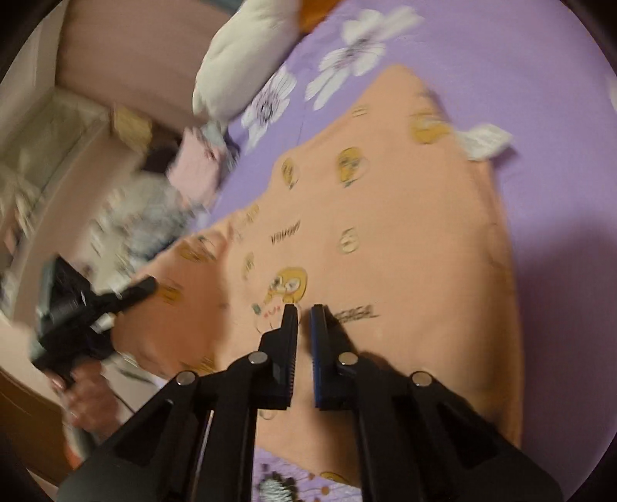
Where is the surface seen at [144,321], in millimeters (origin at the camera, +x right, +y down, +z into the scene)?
(-137, 57, 157)

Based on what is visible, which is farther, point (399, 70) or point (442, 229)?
point (399, 70)

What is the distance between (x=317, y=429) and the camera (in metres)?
0.086

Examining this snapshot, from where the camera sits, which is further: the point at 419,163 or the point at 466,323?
the point at 419,163

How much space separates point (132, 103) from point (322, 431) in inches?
81.07

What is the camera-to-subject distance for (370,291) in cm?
9.8

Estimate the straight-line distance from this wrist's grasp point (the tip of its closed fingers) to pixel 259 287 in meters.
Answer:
0.057

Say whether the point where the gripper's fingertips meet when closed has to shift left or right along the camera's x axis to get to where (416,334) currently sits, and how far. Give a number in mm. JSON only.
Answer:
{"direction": "right", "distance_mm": 37}

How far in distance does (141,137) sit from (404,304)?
1977mm

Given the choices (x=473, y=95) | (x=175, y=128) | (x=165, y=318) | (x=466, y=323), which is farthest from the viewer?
(x=175, y=128)

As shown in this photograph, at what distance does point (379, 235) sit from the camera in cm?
10.3

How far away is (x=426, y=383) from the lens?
0.060 meters

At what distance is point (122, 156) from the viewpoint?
133.4 centimetres

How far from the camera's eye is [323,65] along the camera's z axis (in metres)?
0.330

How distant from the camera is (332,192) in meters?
0.137

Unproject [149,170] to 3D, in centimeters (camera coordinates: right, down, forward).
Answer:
(-110.8, -57.5, 129.5)

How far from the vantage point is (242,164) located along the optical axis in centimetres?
50.7

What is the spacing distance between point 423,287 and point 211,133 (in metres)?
0.734

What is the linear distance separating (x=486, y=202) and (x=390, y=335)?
62mm

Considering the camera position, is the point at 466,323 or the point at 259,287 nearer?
the point at 466,323

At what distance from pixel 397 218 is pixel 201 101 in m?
0.693

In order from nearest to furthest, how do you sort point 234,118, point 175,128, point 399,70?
point 399,70 → point 234,118 → point 175,128

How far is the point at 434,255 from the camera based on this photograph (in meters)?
0.079

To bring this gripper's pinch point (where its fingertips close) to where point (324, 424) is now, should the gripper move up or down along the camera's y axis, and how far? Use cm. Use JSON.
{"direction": "down", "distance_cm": 3.9}

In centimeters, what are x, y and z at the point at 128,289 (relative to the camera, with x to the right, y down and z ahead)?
(-14.8, 3.0, 15.0)

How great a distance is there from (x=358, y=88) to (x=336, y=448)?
0.895ft

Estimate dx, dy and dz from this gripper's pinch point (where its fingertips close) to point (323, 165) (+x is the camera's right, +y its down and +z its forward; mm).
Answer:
(8, -96, 23)
